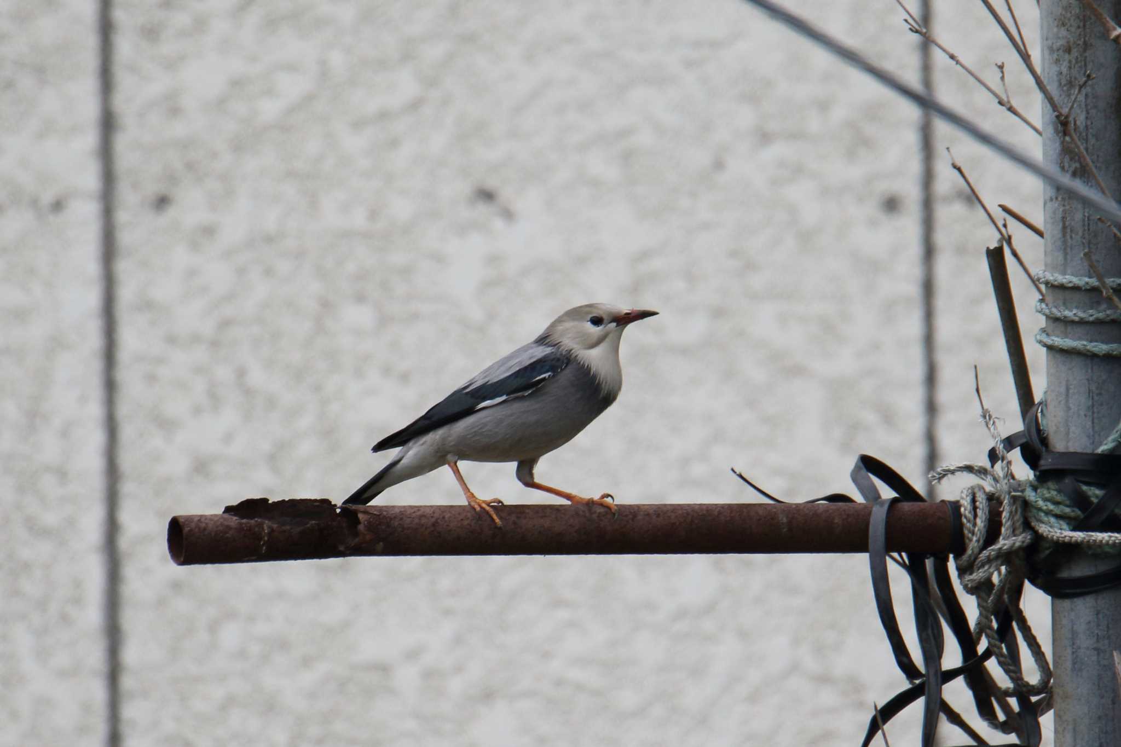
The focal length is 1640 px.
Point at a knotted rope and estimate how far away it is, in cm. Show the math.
Location: (998, 560)
Endpoints: (982, 403), (1018, 692)
Size in pixels = sqrt((1018 - 982)**2 + (692 - 403)**2) = 291 px
Actual size ~ 15.9 cm
Distance from the camera = focal length * actual size / size in pixels = 1640 * 15.9 / 291 = 89.6 cm
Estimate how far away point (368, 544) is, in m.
0.887
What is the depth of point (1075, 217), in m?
0.886
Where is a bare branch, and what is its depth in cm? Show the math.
Location: (994, 223)
Endpoints: (946, 148), (1044, 297)
Size in pixels = sqrt((1044 - 946)**2 + (297 - 148)**2) = 178 px
Actual size ~ 10.1 cm
Distance from the camera = focal length * actual size / size in pixels = 1640 * 10.1 / 178 = 93.1 cm
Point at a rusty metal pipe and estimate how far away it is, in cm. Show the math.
Location: (548, 532)
Endpoints: (167, 532), (952, 526)
Size in pixels = sqrt((952 - 167)**2 + (532 - 526)**2) = 785 px
Actual size ~ 43.2 cm
Distance from the camera = focal length * actual size / size in pixels = 1640 * 43.2 / 785 = 90.3 cm
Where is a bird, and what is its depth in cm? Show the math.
Location: (518, 409)
Endpoints: (343, 503), (657, 312)
Size in pixels = sqrt((657 - 343)**2 + (503 - 312)**2) = 368 px
Actual size ~ 24.7 cm
Distance from the camera = focal length * actual size / size in pixels = 1640 * 24.7 / 368 = 110.1 cm
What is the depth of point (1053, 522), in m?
0.879
